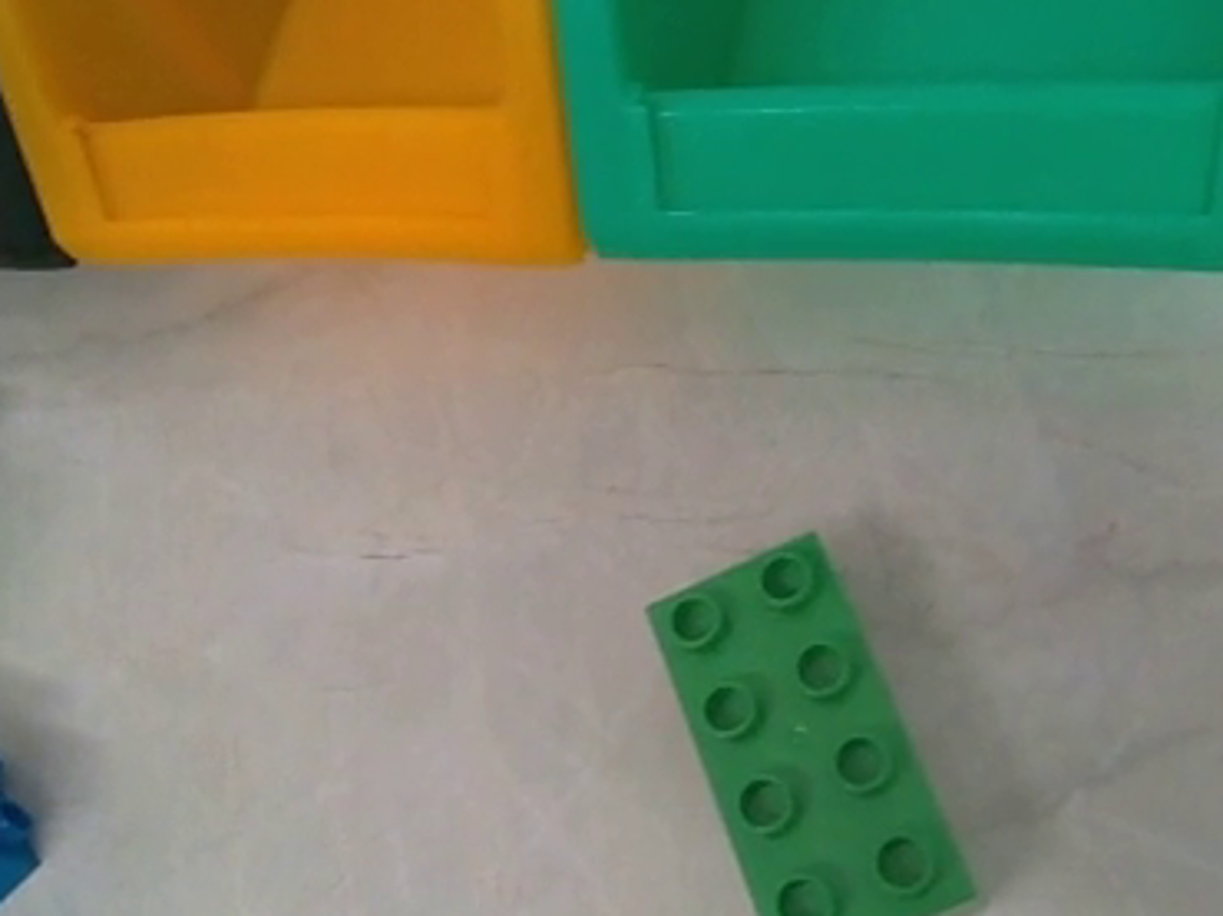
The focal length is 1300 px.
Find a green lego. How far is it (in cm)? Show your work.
Location: (831, 818)
Endpoints: (716, 795), (897, 715)
Apparent span = sqrt((897 - 716)**2 + (795 - 715)**2) = 198 px
True span ~ 3.1 cm
Depth = focal length * true span / apparent span = 1300 * 3.1 / 198 = 20.4 cm
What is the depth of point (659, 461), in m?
0.250
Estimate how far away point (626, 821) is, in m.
0.226
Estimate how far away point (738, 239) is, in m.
0.225
